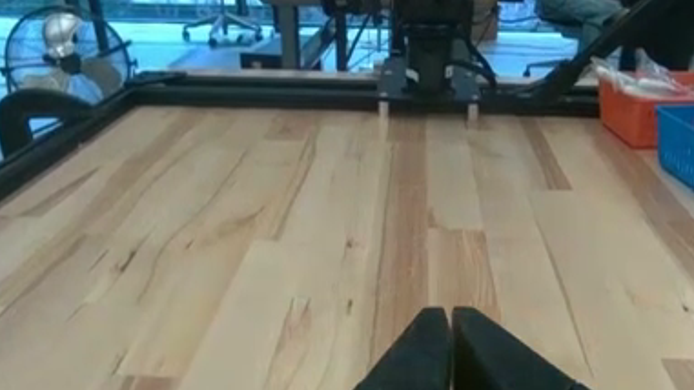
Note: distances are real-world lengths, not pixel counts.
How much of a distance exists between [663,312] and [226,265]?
294 mm

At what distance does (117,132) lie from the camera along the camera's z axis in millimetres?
684

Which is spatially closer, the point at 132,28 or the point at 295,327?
the point at 295,327

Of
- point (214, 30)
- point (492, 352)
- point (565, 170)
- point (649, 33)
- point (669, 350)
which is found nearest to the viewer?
point (492, 352)

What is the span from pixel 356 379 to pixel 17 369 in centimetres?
18.4

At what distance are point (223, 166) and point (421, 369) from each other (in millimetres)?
527

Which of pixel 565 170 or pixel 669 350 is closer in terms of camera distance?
pixel 669 350

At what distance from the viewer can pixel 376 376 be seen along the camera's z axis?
0.074 metres

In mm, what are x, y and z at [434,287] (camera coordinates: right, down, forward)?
(59, 62, 389)

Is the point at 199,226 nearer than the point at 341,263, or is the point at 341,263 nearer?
the point at 341,263

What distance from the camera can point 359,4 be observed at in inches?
21.46

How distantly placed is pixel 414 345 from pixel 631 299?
0.335m

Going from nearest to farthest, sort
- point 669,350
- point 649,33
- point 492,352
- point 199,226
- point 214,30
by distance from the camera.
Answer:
point 492,352
point 669,350
point 199,226
point 649,33
point 214,30

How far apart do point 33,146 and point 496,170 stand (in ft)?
1.473

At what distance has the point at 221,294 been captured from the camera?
15.34 inches

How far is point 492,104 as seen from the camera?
2.369 ft

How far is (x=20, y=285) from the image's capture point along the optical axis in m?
0.406

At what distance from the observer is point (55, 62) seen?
3.224m

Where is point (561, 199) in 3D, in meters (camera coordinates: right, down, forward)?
(0.189, 0.004, 0.505)

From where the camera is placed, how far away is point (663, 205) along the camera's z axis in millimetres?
489

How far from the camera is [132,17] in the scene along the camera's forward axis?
13.679ft

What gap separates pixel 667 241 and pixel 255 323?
314 millimetres

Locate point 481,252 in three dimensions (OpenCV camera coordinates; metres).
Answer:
(0.100, 0.042, 0.427)
